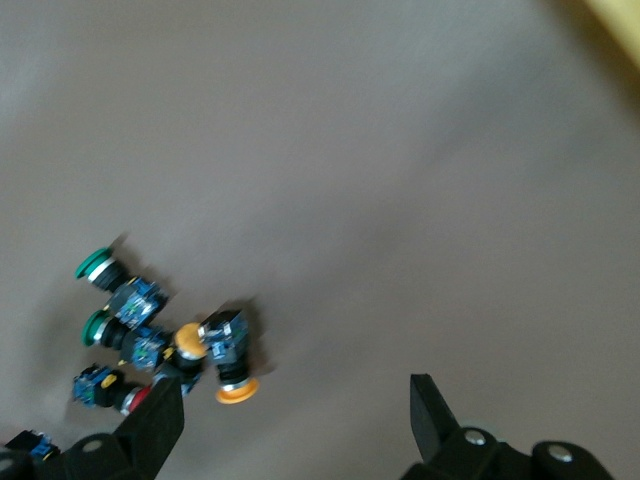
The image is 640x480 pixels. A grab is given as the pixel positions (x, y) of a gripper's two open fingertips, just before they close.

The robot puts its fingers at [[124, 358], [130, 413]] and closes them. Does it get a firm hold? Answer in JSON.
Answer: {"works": true}

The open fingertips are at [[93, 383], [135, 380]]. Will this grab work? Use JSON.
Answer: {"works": false, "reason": "too_narrow"}

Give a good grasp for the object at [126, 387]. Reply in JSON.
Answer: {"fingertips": [[93, 350], [104, 412]]}

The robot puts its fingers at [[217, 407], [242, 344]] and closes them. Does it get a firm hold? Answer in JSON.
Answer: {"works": false, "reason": "finger_hits_object"}

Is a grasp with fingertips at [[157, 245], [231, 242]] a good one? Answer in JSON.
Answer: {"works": false, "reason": "misses"}

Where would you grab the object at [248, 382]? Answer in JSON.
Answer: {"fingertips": [[170, 375], [191, 310]]}

